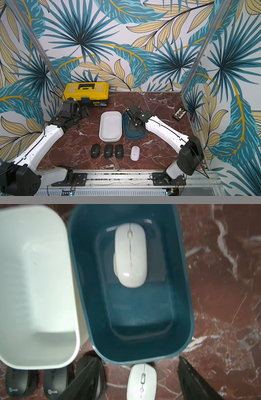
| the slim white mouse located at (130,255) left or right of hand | left |
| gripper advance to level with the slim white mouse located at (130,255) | 146 millimeters |
